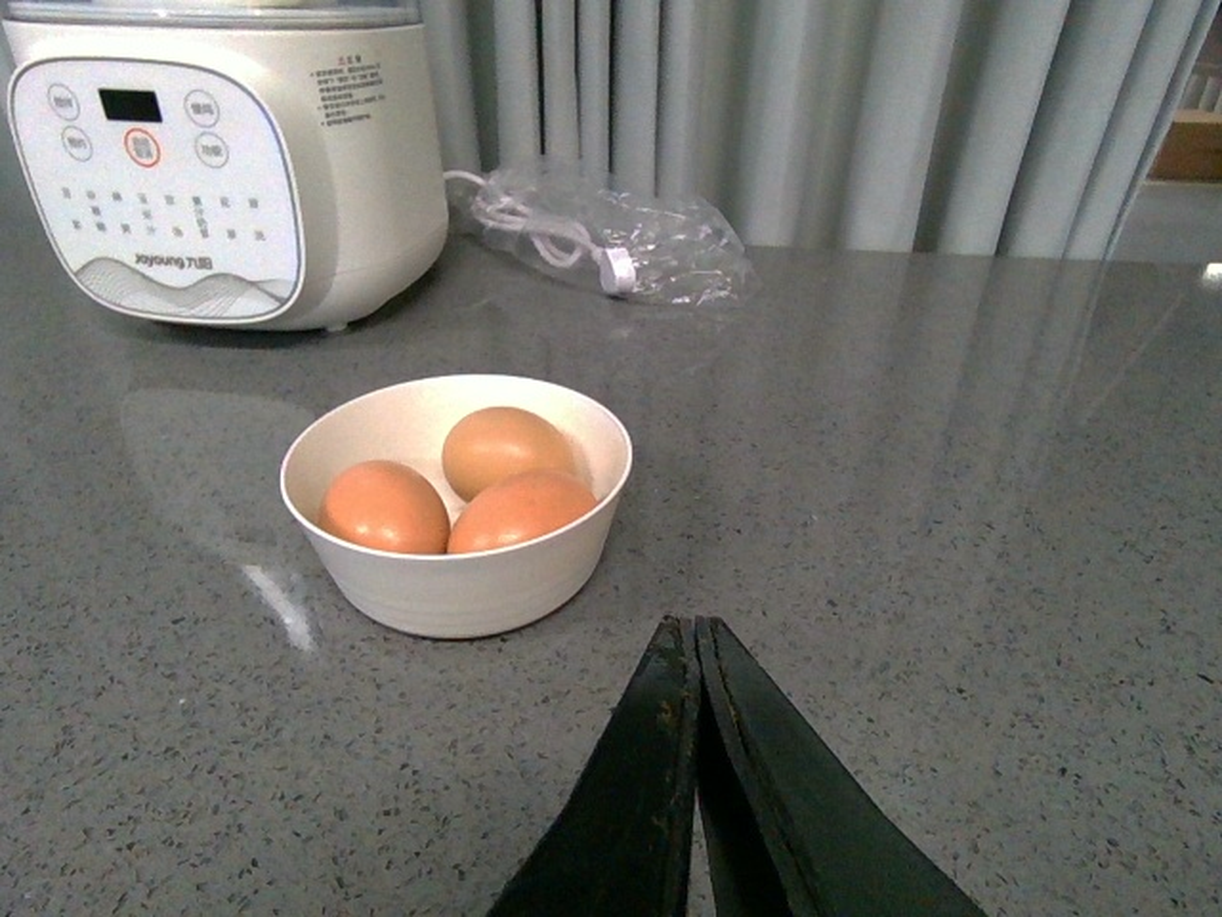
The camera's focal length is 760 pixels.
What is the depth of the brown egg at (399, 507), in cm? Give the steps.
True span ≈ 4.2 cm
Edges: (325, 493), (446, 517)
Apparent span = √((446 − 325)² + (517 − 493)²) = 123 px
Depth = focal length × true span / apparent span = 760 × 4.2 / 123 = 26.0 cm
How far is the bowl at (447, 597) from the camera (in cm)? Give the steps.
True span ≈ 10.4 cm
Edges: (287, 506), (615, 506)
Apparent span = 615 − 287 = 328 px
Depth = focal length × true span / apparent span = 760 × 10.4 / 328 = 24.1 cm
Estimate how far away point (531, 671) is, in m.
0.243
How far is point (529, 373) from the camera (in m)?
0.431
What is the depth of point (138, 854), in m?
0.190
